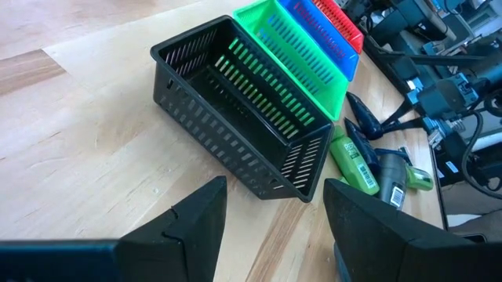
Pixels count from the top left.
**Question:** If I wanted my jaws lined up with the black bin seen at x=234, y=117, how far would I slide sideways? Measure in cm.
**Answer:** Maybe 3.0 cm to the left.

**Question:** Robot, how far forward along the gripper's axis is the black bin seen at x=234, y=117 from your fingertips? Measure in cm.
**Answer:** The black bin seen at x=234, y=117: 16.8 cm.

